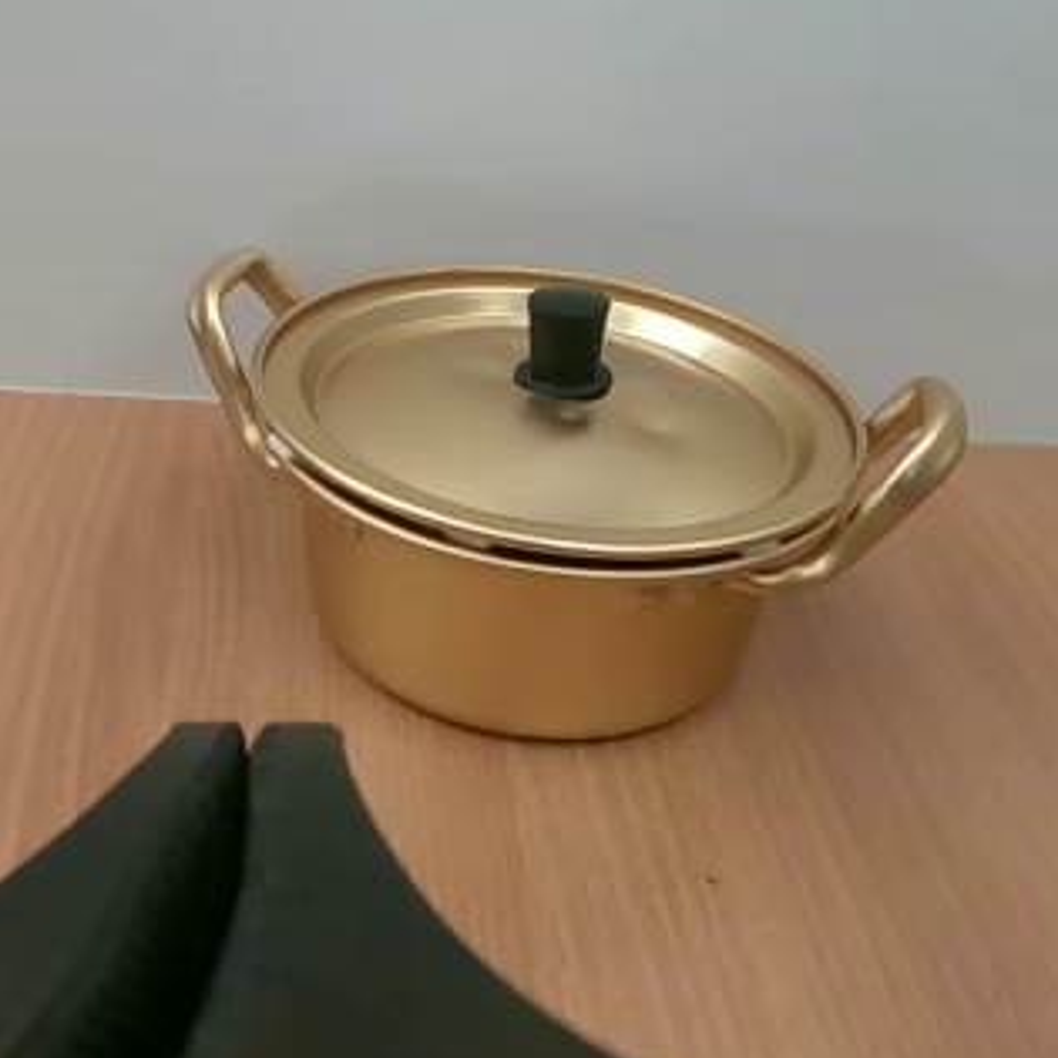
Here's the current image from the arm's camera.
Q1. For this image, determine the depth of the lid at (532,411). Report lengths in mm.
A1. 346 millimetres

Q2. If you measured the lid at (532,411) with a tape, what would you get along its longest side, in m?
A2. 0.162 metres

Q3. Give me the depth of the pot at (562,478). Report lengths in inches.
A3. 12.6 inches

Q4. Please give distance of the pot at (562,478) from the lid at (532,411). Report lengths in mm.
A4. 31 millimetres

